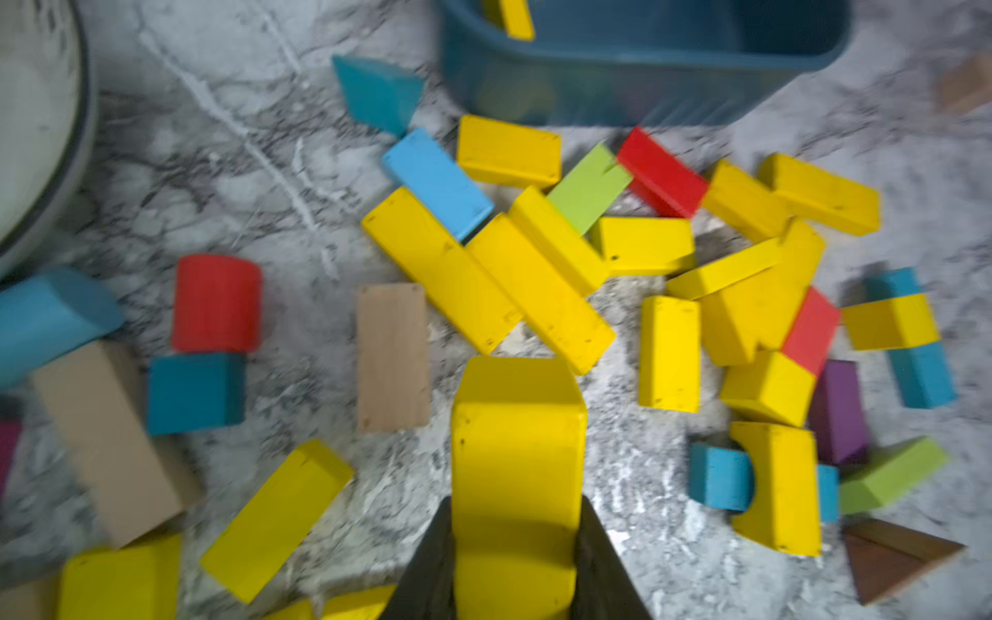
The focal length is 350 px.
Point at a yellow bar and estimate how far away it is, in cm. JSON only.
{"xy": [401, 225], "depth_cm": 17.2}
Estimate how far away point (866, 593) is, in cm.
20.4
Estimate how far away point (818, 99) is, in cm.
27.0
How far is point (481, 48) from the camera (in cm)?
15.5
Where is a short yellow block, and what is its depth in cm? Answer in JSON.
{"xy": [266, 530], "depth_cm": 13.5}
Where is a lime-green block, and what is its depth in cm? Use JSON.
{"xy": [597, 179], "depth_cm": 20.0}
